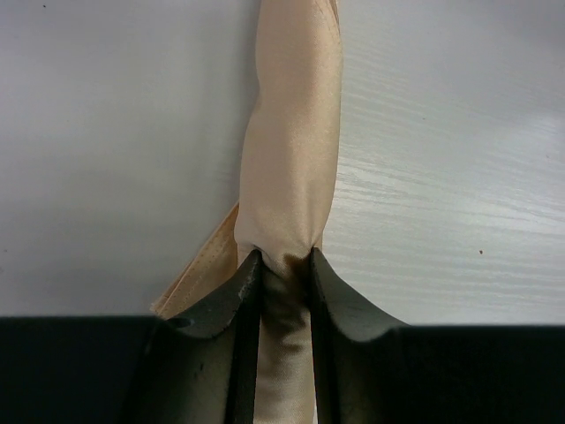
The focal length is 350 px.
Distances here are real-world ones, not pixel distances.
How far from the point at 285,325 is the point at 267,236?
36 millimetres

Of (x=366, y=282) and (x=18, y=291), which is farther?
(x=366, y=282)

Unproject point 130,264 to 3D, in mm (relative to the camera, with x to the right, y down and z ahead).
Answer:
(-66, 22, 145)

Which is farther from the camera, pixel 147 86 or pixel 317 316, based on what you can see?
pixel 147 86

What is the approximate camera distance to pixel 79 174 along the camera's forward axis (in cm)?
14.1

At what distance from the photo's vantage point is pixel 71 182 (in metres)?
0.14

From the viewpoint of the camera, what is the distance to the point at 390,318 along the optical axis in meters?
0.08

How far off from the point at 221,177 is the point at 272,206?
0.03 meters

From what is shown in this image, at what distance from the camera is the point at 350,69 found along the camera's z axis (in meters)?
0.17

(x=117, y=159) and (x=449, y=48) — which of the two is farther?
(x=449, y=48)

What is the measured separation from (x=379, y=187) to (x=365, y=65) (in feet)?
0.20

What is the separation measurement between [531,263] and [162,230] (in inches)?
7.80

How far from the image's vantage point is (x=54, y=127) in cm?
13.9

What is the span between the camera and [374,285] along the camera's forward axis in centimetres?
17.1

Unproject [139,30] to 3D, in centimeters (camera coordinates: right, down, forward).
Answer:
(-6.4, -7.9, 14.7)

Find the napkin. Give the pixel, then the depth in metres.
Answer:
(291,142), 0.137 metres

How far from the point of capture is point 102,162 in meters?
0.14

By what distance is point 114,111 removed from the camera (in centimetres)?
14.4
